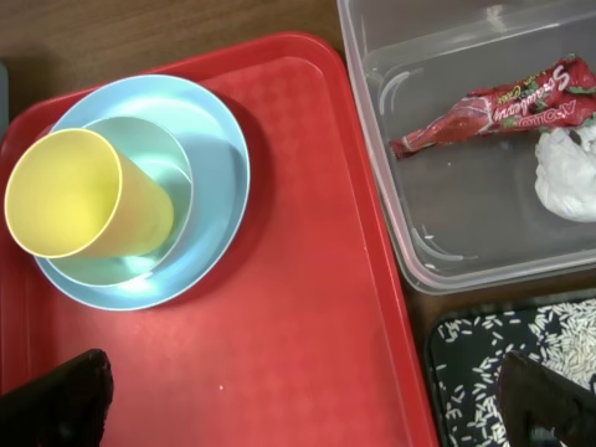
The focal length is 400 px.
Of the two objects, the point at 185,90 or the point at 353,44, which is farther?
the point at 185,90

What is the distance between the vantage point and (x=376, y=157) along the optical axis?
0.190 metres

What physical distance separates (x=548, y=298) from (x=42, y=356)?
359 millimetres

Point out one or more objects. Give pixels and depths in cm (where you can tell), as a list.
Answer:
- red wrapper (494, 114): 25.9 cm
- blue plate (229, 162): 30.7 cm
- clear tub (469, 236)
- black tray (458, 371): 25.1 cm
- yellow cup (78, 193): 25.5 cm
- red tray (284, 309): 28.0 cm

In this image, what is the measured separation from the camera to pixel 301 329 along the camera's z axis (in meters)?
0.275

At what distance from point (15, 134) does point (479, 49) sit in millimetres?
379

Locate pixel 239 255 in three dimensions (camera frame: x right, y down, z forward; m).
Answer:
(-0.043, 0.023, 0.295)

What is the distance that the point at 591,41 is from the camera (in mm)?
278

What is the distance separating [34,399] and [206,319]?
0.224 m

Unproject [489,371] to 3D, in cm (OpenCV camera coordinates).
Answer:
(11.9, 9.2, 24.7)

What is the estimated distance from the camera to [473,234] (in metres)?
0.266

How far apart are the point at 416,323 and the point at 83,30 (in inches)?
15.08

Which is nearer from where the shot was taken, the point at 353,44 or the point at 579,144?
the point at 353,44

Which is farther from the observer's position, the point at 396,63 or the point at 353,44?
the point at 396,63

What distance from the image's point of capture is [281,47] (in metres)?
0.315

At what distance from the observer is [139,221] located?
24.5cm

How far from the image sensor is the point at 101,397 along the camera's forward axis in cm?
9.2

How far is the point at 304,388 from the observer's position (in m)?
0.266
